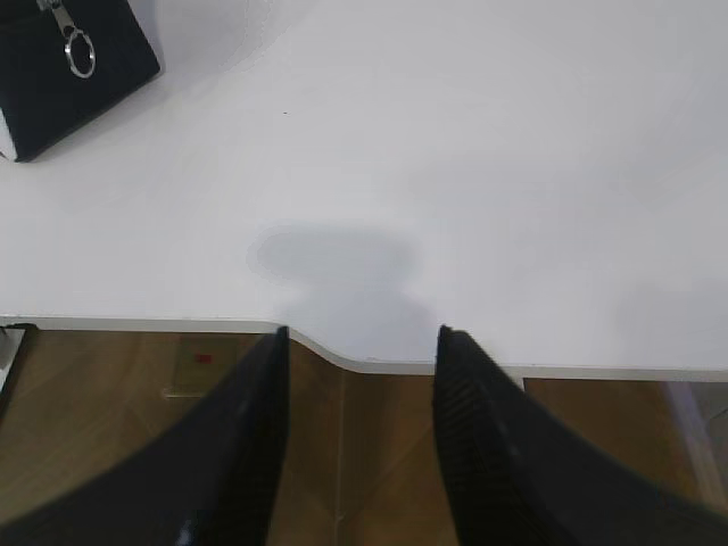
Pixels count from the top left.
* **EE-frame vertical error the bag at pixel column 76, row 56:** Up by 0.04 meters.
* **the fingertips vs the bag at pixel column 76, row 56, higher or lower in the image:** Lower.
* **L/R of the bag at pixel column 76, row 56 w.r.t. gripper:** Left.
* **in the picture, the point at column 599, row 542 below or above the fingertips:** Below.
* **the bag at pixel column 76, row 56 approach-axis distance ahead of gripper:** 0.30 meters.
